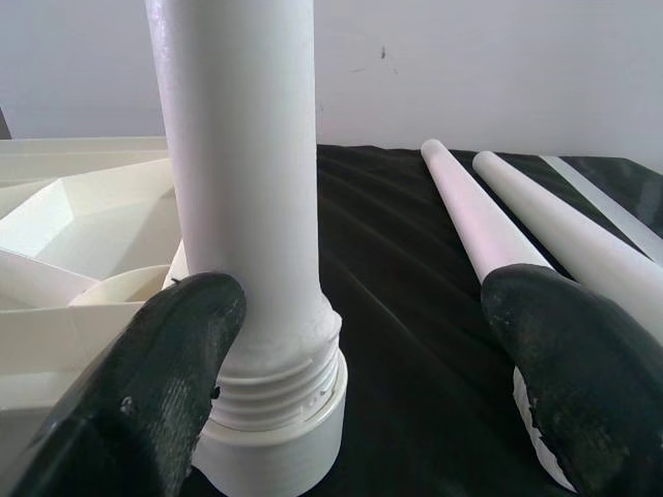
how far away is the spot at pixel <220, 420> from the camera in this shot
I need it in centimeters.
11.8 centimetres.
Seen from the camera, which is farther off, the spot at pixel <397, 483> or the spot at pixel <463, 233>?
The spot at pixel <463, 233>.
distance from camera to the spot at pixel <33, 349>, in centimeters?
18.5 centimetres.
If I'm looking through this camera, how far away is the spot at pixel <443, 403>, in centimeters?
18.4 centimetres.
